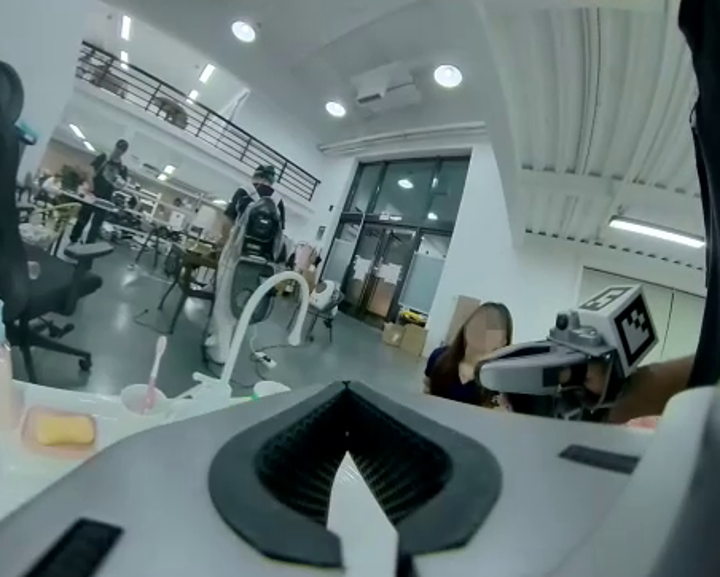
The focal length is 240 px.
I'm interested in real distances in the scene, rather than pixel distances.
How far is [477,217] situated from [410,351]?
2.834 metres

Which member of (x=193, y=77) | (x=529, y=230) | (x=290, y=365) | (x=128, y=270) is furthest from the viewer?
(x=193, y=77)

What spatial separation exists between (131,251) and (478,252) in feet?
21.193

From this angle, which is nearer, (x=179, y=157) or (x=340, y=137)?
(x=179, y=157)

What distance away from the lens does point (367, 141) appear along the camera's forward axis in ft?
19.516

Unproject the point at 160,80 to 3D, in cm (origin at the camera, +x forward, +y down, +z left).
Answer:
(313.2, -458.0, 441.9)

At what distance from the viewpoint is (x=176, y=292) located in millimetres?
2474

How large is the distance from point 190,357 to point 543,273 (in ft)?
15.757

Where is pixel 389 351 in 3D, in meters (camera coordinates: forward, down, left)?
(3.902, 1.031, -0.485)

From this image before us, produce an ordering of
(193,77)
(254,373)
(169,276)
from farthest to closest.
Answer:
(193,77) → (169,276) → (254,373)

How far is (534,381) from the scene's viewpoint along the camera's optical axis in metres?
0.198

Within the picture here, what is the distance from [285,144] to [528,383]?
7562mm

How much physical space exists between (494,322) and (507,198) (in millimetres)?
2285

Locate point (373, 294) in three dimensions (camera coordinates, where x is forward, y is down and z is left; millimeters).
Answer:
(5865, 138, -333)

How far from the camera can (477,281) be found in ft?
13.607

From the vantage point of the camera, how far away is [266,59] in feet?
14.166

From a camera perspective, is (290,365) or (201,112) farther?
(201,112)

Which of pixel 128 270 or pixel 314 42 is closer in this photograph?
pixel 128 270

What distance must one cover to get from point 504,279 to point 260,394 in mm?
4403

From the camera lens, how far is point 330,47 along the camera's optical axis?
380.3cm

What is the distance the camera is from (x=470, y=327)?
3.300 ft

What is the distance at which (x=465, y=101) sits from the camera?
13.726 feet

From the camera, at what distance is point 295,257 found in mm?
6731
